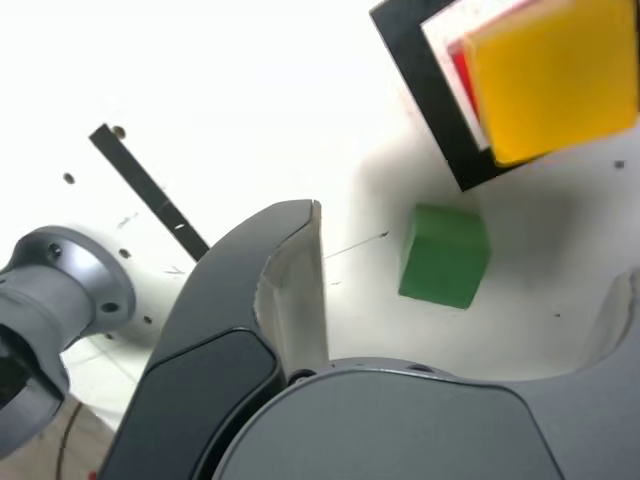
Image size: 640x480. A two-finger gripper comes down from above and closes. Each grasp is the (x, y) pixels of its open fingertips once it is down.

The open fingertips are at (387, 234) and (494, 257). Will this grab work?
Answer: Yes

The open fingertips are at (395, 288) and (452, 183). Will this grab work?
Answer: Yes

